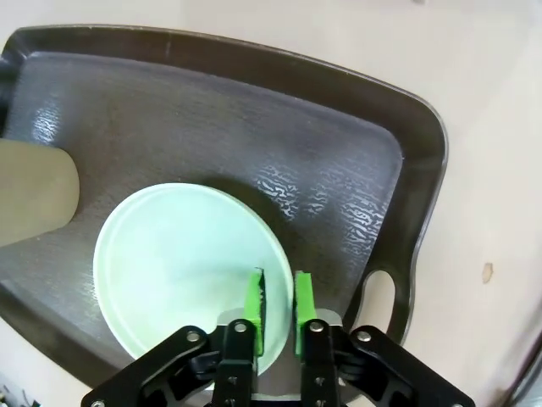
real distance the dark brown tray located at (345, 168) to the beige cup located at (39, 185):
203 mm
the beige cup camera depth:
163 mm
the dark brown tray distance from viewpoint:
185 mm
